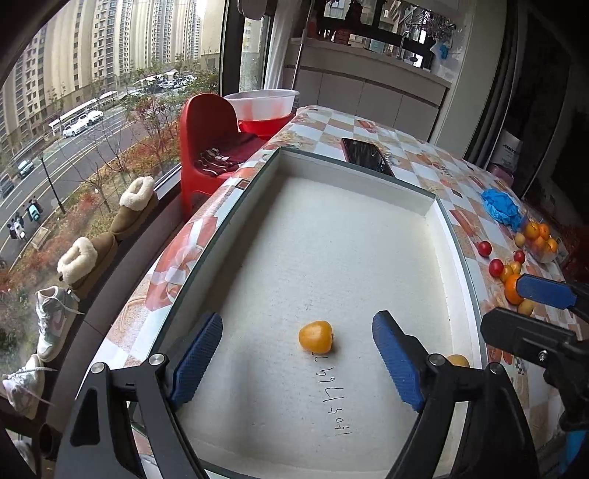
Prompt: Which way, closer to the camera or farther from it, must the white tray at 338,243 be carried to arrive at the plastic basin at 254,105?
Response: farther

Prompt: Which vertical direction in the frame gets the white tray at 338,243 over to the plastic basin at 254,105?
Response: up

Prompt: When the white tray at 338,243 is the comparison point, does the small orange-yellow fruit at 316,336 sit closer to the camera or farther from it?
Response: closer

